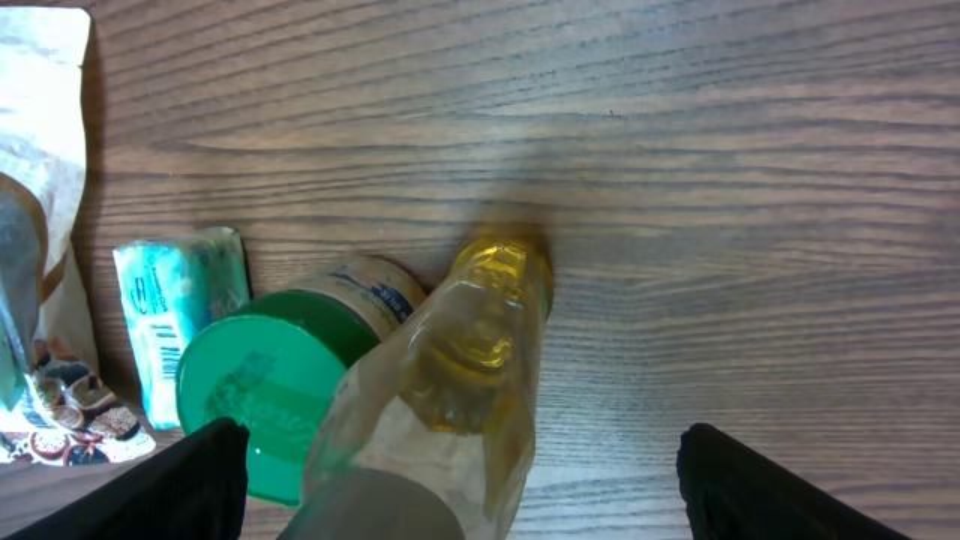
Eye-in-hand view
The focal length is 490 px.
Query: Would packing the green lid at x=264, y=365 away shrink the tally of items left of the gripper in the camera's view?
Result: yes
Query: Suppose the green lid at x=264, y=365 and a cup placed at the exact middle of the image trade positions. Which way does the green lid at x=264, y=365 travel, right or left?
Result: right
